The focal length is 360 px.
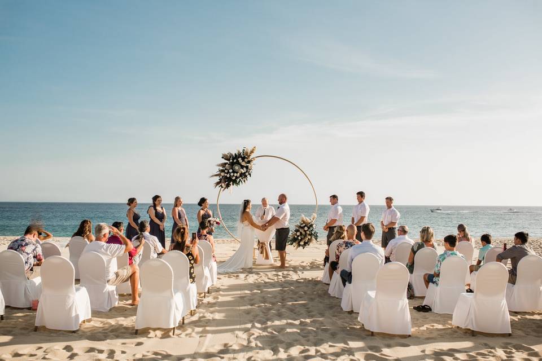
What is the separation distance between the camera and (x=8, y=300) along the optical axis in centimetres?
552

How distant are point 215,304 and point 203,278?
0.67 m

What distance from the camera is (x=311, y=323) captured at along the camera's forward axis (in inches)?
204

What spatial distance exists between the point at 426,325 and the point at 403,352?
3.85 feet

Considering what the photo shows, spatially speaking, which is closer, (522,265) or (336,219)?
(522,265)

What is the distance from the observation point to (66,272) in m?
4.58

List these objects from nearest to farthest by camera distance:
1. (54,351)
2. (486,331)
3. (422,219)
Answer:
(54,351) → (486,331) → (422,219)

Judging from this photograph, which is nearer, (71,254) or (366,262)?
(366,262)

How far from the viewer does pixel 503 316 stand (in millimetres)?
4688

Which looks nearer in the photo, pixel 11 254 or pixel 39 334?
pixel 39 334

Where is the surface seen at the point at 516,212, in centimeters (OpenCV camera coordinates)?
(5274, 698, 7706)

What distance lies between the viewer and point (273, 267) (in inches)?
379

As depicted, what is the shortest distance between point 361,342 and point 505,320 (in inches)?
77.3

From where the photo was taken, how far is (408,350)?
420 cm

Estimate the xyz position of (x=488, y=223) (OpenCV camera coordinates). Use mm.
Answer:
(28027, 5576, 46281)

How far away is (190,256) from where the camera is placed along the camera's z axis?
5723 millimetres

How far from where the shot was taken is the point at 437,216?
64875mm

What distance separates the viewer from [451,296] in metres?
5.61

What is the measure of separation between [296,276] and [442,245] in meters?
12.3

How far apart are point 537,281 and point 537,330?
3.60 feet

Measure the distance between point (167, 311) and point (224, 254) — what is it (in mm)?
7592

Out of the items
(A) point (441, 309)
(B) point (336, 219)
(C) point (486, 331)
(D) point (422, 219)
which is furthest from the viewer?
(D) point (422, 219)

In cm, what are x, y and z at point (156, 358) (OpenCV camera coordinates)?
(-124, 192, 387)
